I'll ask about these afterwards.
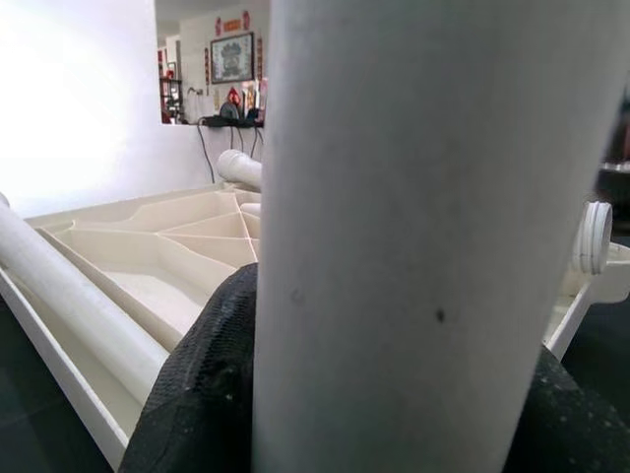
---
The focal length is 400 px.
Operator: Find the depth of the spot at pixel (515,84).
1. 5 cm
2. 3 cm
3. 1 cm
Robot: 1
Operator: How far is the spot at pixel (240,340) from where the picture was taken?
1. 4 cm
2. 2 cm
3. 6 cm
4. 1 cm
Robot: 3
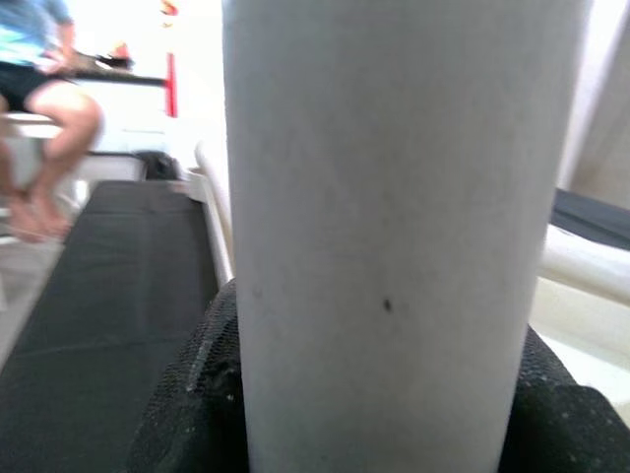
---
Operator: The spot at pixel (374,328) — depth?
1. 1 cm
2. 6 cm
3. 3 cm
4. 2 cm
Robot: 2
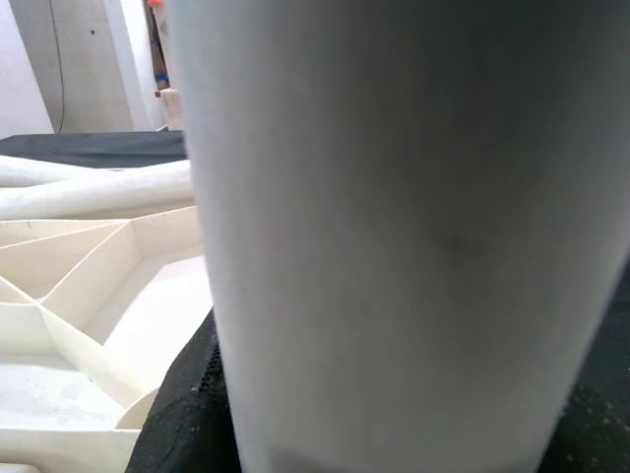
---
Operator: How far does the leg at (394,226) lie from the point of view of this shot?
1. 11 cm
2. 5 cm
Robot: 2
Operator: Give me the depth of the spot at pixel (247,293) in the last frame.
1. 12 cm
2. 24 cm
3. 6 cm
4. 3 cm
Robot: 3
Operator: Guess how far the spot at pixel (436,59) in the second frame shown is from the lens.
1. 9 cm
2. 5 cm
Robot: 2
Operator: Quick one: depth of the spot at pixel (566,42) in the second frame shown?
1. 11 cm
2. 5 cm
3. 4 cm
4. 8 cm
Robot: 2
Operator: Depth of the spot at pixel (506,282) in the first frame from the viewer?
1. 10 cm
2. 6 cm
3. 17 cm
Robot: 2
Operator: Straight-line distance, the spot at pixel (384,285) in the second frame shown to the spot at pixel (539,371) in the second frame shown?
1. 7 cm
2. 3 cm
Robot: 2
